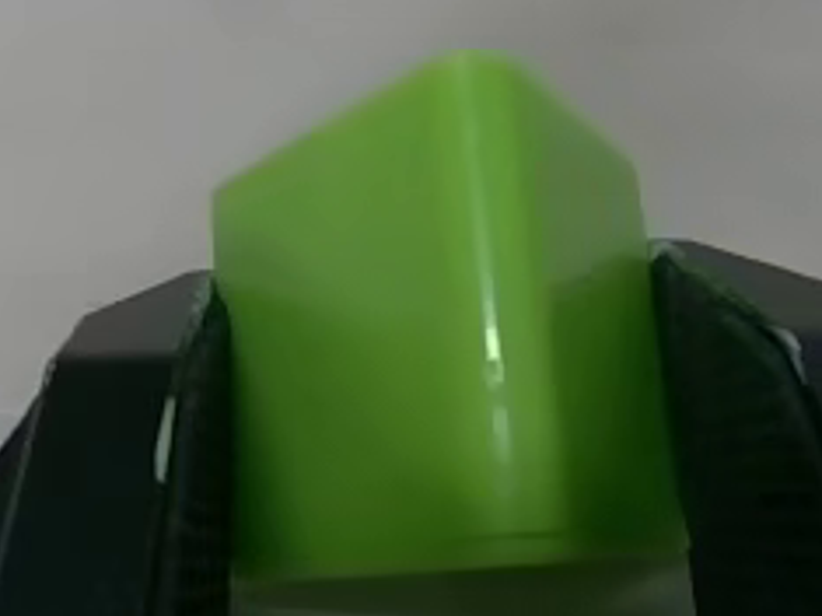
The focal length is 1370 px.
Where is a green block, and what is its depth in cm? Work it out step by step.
Position in the image: (431, 260)
Opposite edges: (424, 67), (460, 569)
Apparent span = √((460 - 424)² + (569 - 67)²) = 503 px
Actual span ≈ 3.0 cm
Distance from the camera = focal length · actual span / apparent span = 1370 · 3.0 / 503 = 8.2 cm
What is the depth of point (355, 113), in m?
0.087
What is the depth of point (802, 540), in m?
0.069
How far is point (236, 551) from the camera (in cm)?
8.6
